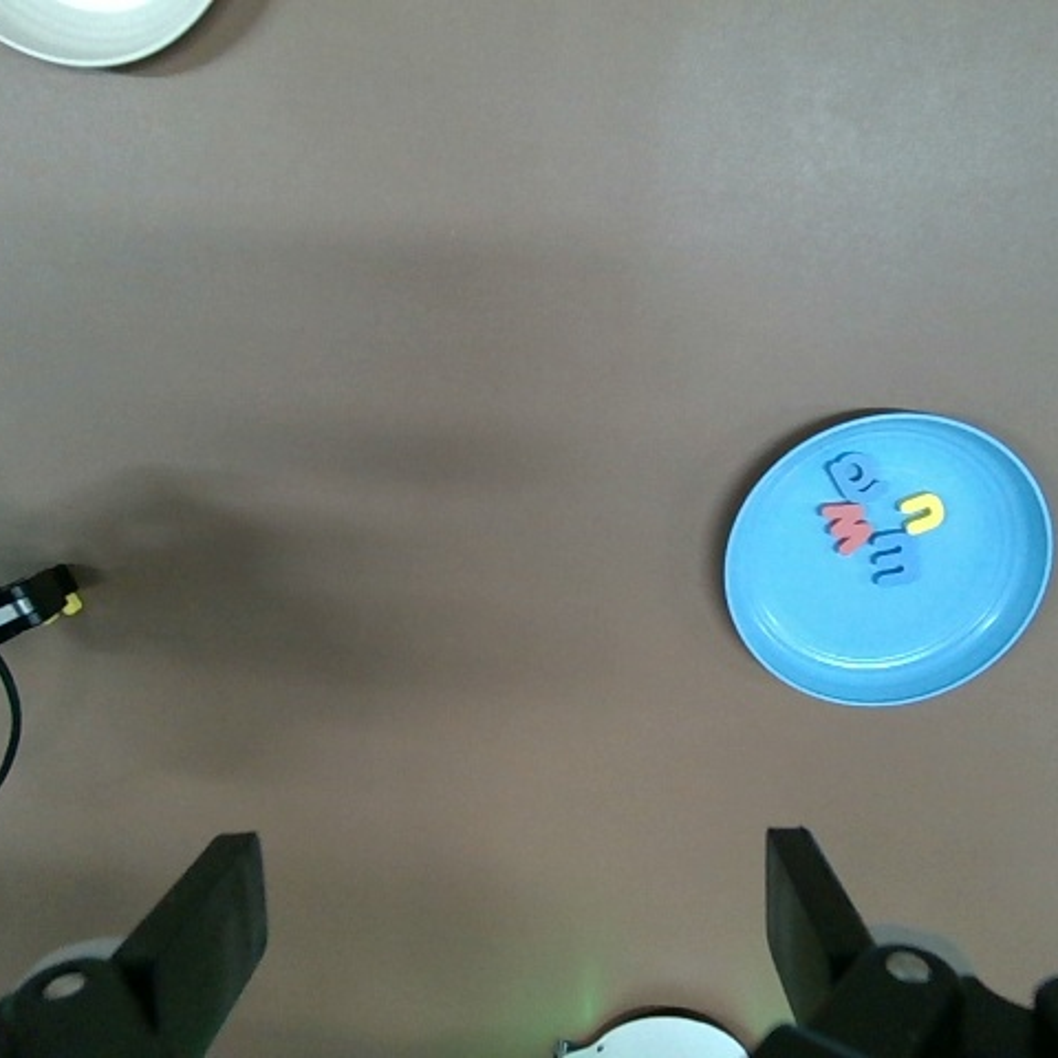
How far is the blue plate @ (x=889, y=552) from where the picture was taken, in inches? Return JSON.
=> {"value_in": 21.2}
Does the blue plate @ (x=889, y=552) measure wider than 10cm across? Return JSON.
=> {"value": true}
